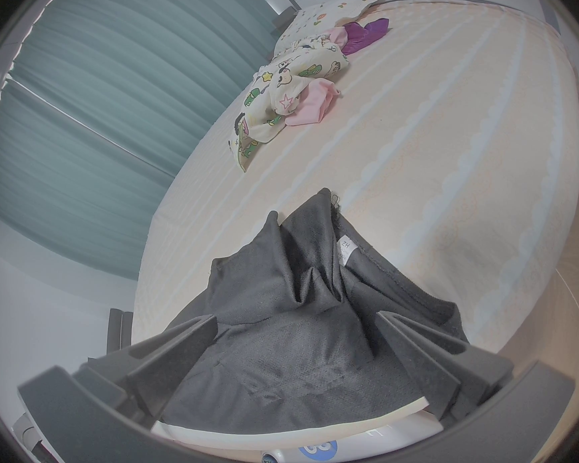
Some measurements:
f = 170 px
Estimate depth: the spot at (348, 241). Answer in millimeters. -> About 148 millimetres.
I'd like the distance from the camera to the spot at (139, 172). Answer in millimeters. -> About 1212 millimetres.
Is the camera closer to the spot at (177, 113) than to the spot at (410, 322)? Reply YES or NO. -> NO.
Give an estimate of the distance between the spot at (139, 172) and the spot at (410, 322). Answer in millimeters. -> About 1903 millimetres.
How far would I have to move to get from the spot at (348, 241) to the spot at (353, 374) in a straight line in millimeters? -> About 106 millimetres.
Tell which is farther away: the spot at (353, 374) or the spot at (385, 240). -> The spot at (385, 240).
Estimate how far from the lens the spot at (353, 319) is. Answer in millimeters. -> About 113 millimetres.
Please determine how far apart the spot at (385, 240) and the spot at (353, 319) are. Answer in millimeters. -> About 67 millimetres.
